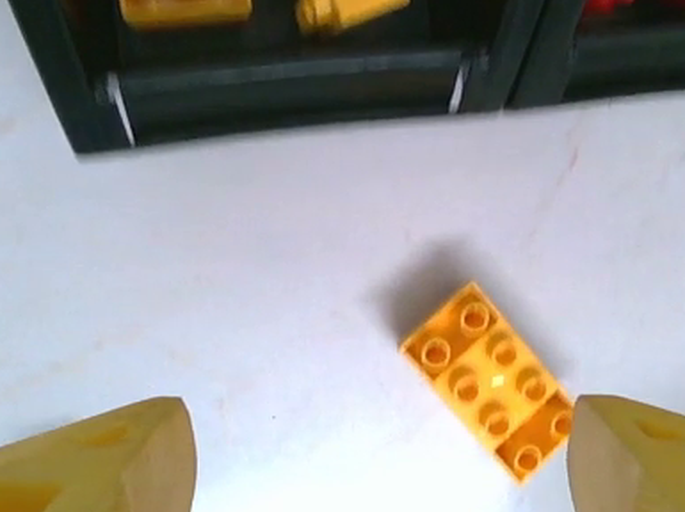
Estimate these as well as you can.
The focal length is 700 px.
The camera's distance to the yellow-orange studded plastic brick at (481, 368) comes out to 22.1 centimeters.
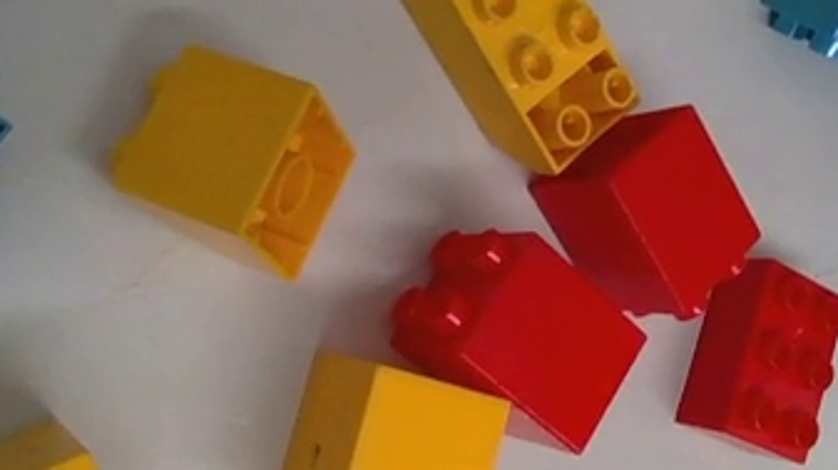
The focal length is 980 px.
The camera's distance to the yellow-orange lego at (239, 147) comes out to 17.7 centimeters.
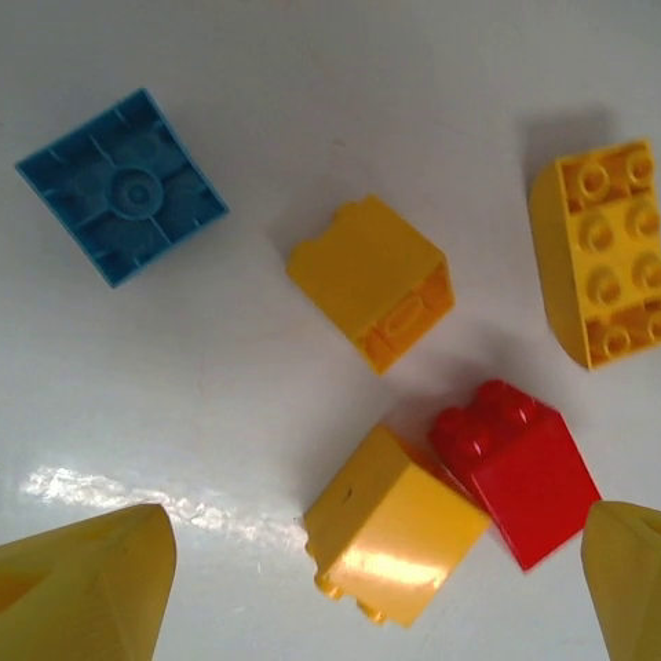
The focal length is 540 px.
The camera's distance to the blue lego at (121, 182) comes out to 12.4 centimeters.
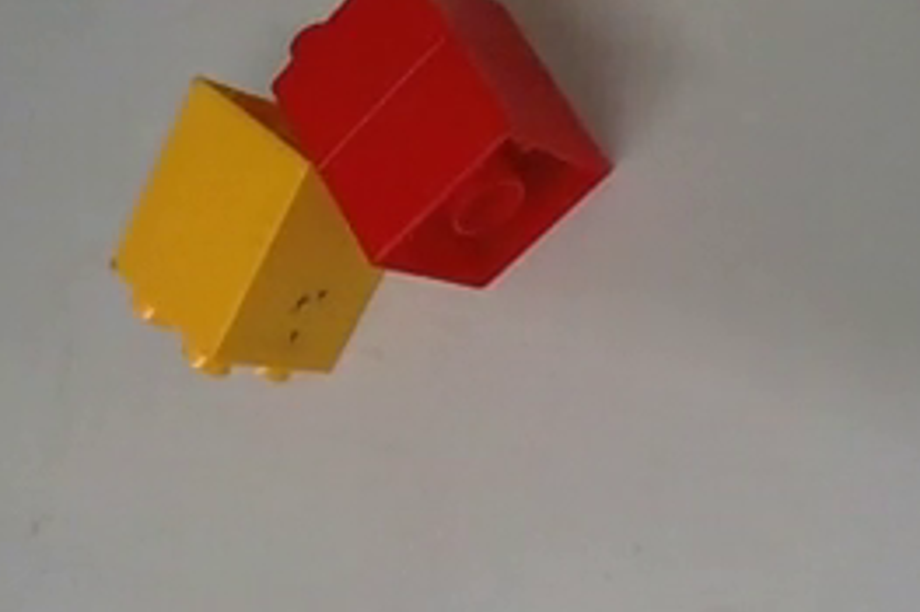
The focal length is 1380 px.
The camera's distance to the red lego at (449, 148) comes out to 20.5 centimeters.
